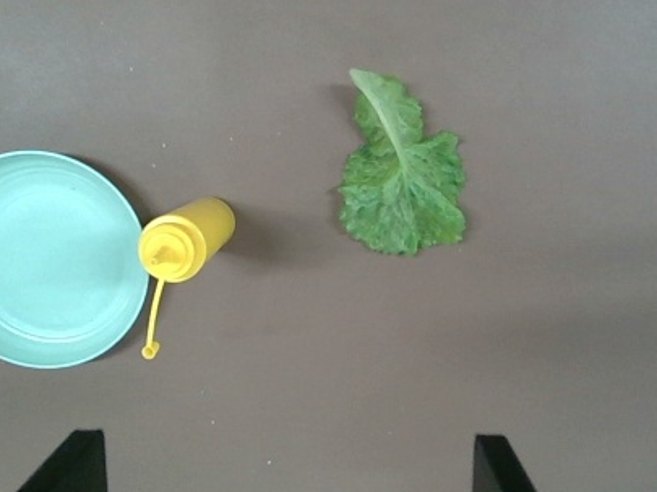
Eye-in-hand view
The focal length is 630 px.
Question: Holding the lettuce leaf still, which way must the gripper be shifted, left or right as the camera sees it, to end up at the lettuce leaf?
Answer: right

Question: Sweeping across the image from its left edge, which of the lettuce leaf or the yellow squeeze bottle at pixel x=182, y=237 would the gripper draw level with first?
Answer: the yellow squeeze bottle

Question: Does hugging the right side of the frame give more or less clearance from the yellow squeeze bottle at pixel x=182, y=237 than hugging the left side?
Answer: more

